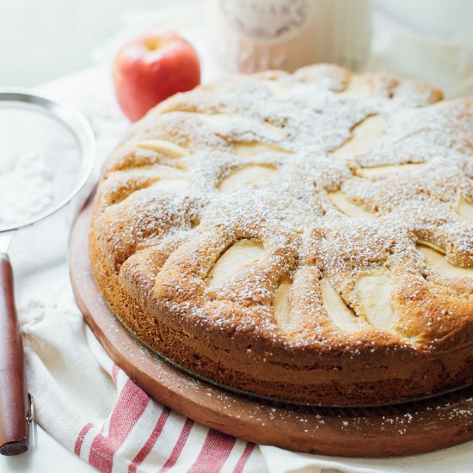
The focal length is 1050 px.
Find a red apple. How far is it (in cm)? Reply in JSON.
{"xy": [153, 71], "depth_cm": 85.1}
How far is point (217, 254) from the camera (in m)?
0.666
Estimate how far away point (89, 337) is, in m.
0.707
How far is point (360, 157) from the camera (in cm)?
73.7
